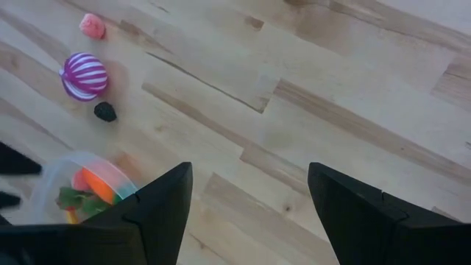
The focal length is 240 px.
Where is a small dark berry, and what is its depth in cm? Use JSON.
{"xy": [104, 111], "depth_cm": 30.5}
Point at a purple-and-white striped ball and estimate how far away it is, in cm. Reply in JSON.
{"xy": [84, 74], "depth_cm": 27.8}
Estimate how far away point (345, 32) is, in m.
0.23
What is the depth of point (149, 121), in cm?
30.7
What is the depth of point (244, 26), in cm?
26.2
